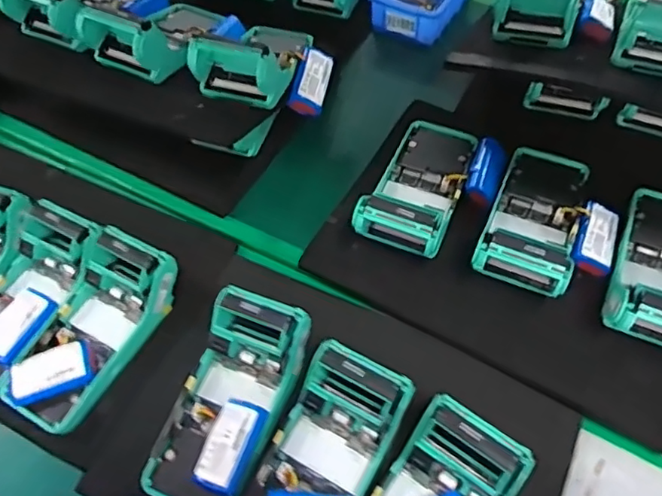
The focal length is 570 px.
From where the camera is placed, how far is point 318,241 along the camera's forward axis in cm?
55.2

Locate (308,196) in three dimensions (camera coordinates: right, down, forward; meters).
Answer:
(-0.025, -0.058, 0.634)

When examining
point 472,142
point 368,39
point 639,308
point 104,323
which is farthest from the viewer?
point 368,39

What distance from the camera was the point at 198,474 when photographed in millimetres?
420

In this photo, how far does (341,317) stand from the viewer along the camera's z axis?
51.8 cm

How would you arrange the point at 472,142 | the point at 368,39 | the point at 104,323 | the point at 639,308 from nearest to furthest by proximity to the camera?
the point at 639,308 < the point at 104,323 < the point at 472,142 < the point at 368,39

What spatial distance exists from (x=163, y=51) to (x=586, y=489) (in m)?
0.538

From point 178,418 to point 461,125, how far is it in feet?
1.322

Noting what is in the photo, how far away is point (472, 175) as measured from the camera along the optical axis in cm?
55.8

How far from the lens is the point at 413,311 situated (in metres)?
0.534

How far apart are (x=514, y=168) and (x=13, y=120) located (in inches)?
22.29

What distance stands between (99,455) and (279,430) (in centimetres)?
15.0

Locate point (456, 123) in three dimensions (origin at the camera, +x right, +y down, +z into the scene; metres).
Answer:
(0.134, -0.132, 0.610)

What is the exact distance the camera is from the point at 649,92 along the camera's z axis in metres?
0.552

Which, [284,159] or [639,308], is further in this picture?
[284,159]

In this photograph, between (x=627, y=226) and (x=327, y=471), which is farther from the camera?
(x=627, y=226)

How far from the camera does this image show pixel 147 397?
0.487 meters

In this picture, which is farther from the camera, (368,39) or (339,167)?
(368,39)

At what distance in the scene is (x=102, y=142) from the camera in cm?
69.0

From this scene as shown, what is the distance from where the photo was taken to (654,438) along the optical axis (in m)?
0.449

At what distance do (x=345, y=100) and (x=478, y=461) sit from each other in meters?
0.436

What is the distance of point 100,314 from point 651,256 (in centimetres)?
50.2

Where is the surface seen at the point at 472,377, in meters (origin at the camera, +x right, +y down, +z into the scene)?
(0.122, 0.112, 0.498)
